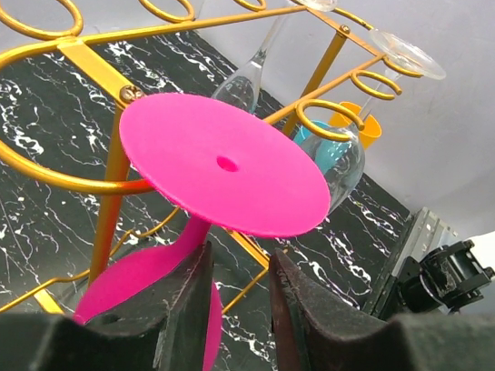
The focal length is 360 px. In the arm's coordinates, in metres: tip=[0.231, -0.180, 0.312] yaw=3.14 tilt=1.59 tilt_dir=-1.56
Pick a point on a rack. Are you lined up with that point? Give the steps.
Rack: at (73, 45)
Spot straight below the gripper: (238, 255)
Gap right in the image ≈ -0.086 m
Gap up in the image ≈ 0.059 m
Image right, in the arm's axes = (cos(yaw), sin(yaw)) = (cos(3.14), sin(3.14)) = (-1.000, 0.002)
Image up, in the arm's axes = (-sin(yaw), cos(yaw)) = (-0.002, -1.000)
Move = gap right × image right + gap up × image up = -0.086 × (-1.000, 0.002) + 0.059 × (-0.002, -1.000) = (0.086, -0.059) m
New position = tip + move = (0.231, -0.180) + (0.086, -0.059) = (0.317, -0.239) m
Distance to move = √(0.086² + (-0.059)²) = 0.104 m
Lined up (within 0.02 m)? 0.104 ≥ 0.02, so no
